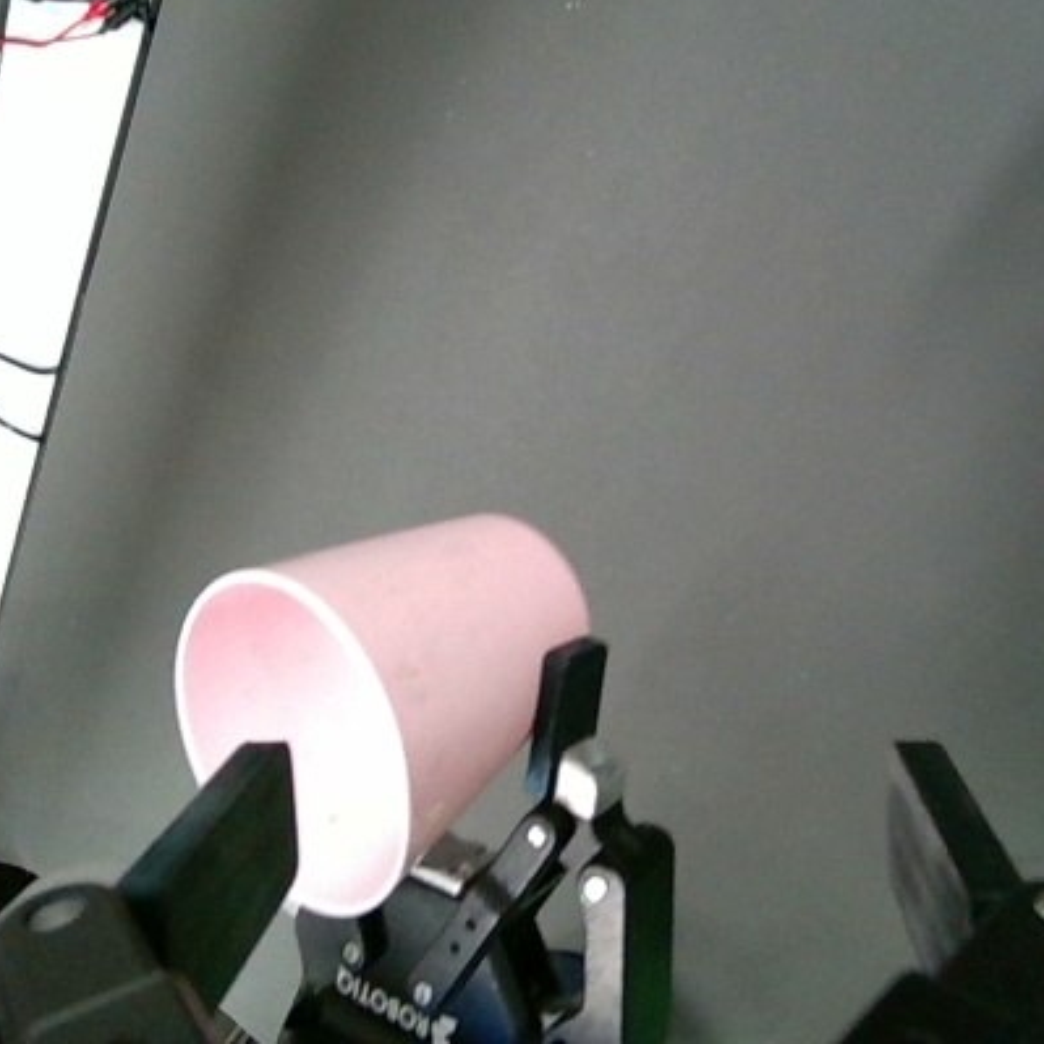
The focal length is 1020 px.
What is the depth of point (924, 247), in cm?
55.7
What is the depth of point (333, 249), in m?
0.670
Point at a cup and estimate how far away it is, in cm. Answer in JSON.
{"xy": [385, 652], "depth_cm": 23.7}
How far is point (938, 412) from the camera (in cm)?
58.9
